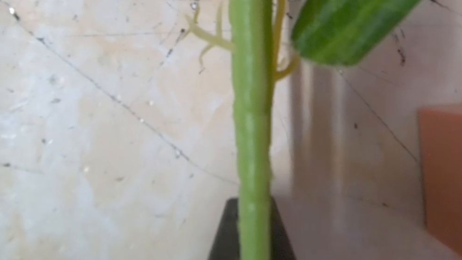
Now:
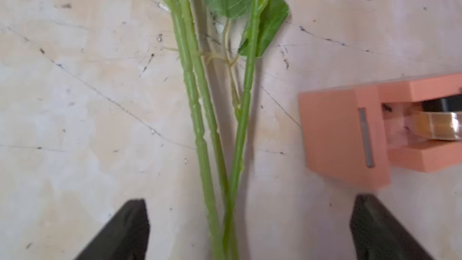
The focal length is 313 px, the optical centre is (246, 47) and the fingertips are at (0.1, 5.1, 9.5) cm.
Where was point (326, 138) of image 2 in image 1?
out of view
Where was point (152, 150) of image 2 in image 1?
[175, 181]
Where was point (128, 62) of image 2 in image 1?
[145, 40]
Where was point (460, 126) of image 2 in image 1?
out of view
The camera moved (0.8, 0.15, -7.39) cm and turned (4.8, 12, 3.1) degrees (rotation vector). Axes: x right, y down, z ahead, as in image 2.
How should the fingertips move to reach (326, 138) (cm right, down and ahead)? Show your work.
In image 1: out of view, so can't triangulate
Estimated depth ≈ 17.8 cm
Right of the camera ≈ 4.5 cm
Down from the camera ≈ 4.8 cm
Offset = (right, down, depth) − fingertips = (4.5, 4.8, 17.8) − (0.1, 5.1, 9.5) = (4.4, -0.3, 8.3) cm
Between the fingers? no
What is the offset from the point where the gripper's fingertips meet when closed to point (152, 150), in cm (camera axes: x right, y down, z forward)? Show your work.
In image 1: (175, 181)
Lens distortion: small
With the camera's turn undone = (175, 181) rotated by (-4.8, -12, -3.1) degrees = (106, 231)
Parallax in y = 231 − 150 = 81 px
Pixels from centre = 231 − 47 = 184 px
Depth = (focal length × move down − pixels from centre × move ahead) / parallax = (313 × 0.15 − 184 × (-7.39)) / 81 = (46.95 − (-1359.76)) / 81 = 1406.71 / 81 = 17.4 cm
Right of the camera ≈ -5.2 cm
Down from the camera ≈ 5.3 cm
Offset = (right, down, depth) − fingertips = (-5.2, 5.3, 17.4) − (0.1, 5.1, 9.5) = (-5.3, 0.2, 7.9) cm
Between the fingers? no
